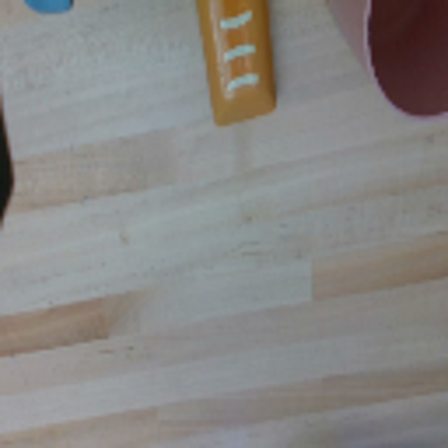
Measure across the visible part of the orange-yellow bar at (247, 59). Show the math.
Actual size ≈ 4.2 cm
Edges: (209, 63), (272, 57)
Apparent size = √((272 - 209)² + (63 - 57)²) = 63 px
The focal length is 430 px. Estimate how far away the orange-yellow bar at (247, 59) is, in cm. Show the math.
Distance from the camera = focal length · actual size / apparent size = 430 · 4.2 / 63 = 28.7 cm
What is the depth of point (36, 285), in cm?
36.5
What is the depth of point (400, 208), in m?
0.345
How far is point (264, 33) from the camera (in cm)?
28.6
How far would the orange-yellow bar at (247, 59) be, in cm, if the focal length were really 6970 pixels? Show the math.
Distance from the camera = focal length · actual size / apparent size = 6970 · 4.2 / 63 = 464.7 cm
